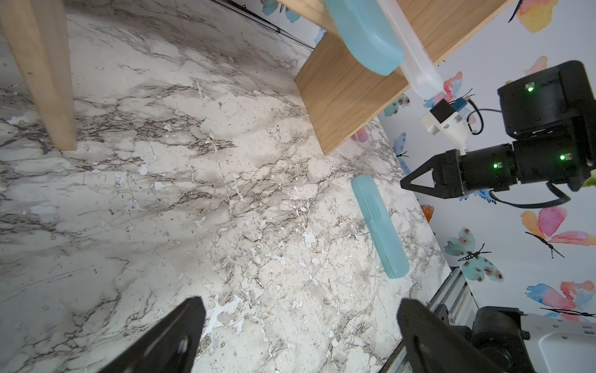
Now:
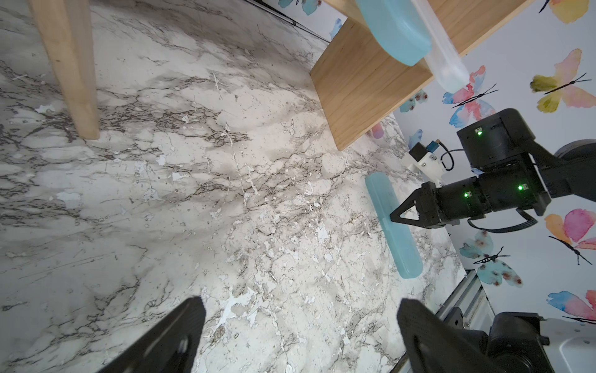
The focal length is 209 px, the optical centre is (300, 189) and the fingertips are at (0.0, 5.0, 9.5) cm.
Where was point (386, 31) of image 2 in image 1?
[359, 45]
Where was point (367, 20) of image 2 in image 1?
[341, 33]
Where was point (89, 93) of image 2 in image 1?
[65, 103]
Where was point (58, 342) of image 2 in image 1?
[33, 362]
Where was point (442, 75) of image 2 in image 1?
[417, 83]
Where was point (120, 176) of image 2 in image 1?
[99, 187]
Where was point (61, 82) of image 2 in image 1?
[33, 94]
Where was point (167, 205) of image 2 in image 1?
[149, 215]
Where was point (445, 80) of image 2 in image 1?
[420, 88]
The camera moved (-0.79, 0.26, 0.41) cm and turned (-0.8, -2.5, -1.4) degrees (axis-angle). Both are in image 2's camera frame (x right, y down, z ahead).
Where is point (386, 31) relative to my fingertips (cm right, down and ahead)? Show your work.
Same point in image 1: (359, 45)
Lens distortion: small
Corrected for the turn = (359, 45) rotated by (0.8, 2.5, 1.4) degrees = (373, 40)
Parallax in x = 373 - 386 = -13 px
Pixels from centre = 373 - 300 = 73 px
Depth = (focal length * move right - pixels from centre * move ahead) / parallax = (209 * (-0.79) - 73 * 0.41) / (-13) = (-165.11 - 29.93) / (-13) = -195.04 / (-13) = 15.0 cm
Right of the camera ≈ 6.1 cm
Down from the camera ≈ -10.6 cm
From the fingertips = (right, down, depth) - fingertips = (6.1, -10.6, 15.0) - (0.0, 5.0, 9.5) = (6.1, -15.6, 5.5) cm
Between the fingers? no
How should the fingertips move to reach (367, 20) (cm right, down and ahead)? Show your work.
Same point in image 1: (341, 33)
Lens distortion: small
Corrected for the turn = (341, 33) rotated by (0.8, 2.5, 1.4) degrees = (355, 28)
Parallax in x = 355 - 367 = -12 px
Pixels from centre = 355 - 300 = 55 px
Depth = (focal length * move right - pixels from centre * move ahead) / parallax = (209 * (-0.79) - 55 * 0.41) / (-12) = (-165.11 - 22.55) / (-12) = -187.66 / (-12) = 15.6 cm
Right of the camera ≈ 5.0 cm
Down from the camera ≈ -11.9 cm
From the fingertips = (right, down, depth) - fingertips = (5.0, -11.9, 15.6) - (0.0, 5.0, 9.5) = (5.0, -16.9, 6.1) cm
Between the fingers? no
